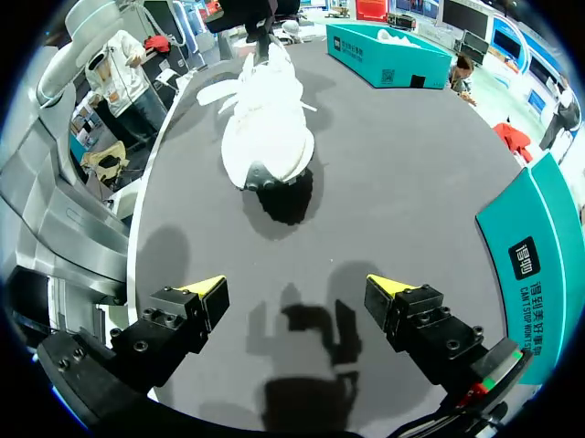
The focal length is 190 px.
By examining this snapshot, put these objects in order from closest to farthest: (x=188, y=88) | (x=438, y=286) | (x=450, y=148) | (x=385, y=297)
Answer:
(x=385, y=297), (x=438, y=286), (x=450, y=148), (x=188, y=88)

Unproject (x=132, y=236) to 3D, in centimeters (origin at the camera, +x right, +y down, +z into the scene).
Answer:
(-34.8, 5.7, 30.7)

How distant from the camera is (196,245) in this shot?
27.2 centimetres

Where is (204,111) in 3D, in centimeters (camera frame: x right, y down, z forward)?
(-26.3, -28.8, 46.6)

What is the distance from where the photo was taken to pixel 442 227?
22.8 cm

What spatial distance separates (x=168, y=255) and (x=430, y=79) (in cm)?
79.5

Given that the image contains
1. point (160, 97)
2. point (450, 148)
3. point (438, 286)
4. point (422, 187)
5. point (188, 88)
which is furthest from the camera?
point (160, 97)

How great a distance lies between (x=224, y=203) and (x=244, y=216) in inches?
1.88

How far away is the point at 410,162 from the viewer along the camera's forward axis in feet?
0.95

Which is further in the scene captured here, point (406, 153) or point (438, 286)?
point (406, 153)

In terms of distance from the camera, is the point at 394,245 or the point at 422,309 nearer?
the point at 422,309

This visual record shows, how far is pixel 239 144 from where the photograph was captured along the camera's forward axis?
0.17 meters

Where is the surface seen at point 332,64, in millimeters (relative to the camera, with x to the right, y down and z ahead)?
(129, -505, 519)

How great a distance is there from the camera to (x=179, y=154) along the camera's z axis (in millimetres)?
388

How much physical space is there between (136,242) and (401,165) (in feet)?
1.72

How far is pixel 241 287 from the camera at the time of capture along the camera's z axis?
0.768 ft

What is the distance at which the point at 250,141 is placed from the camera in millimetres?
168

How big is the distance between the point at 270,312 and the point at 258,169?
171 millimetres

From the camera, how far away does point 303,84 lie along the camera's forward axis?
1.489ft

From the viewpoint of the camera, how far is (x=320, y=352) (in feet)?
0.60

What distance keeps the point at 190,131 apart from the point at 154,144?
0.526 feet

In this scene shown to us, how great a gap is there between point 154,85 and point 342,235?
2.26 meters

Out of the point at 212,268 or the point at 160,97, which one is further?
the point at 160,97
